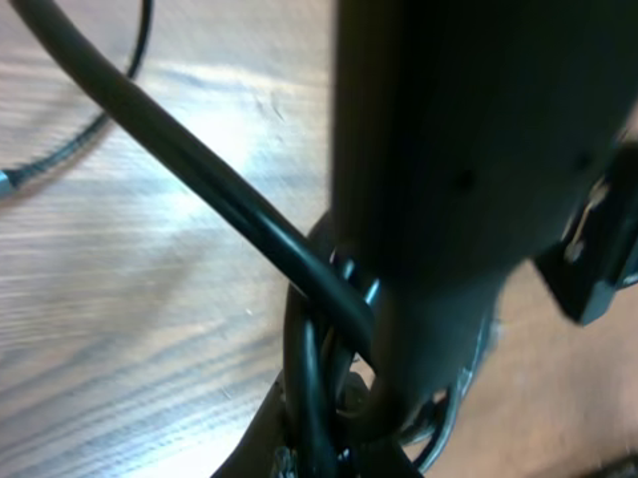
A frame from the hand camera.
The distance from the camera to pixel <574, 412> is 40.5 centimetres.
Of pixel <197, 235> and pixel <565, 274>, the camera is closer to pixel <565, 274>.
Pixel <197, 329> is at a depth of 27.2 centimetres.
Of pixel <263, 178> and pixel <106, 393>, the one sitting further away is pixel <263, 178>.
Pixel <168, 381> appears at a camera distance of 26.5 centimetres.
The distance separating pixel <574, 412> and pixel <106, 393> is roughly 40.6 centimetres.
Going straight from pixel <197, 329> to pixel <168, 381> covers 3.5 centimetres.
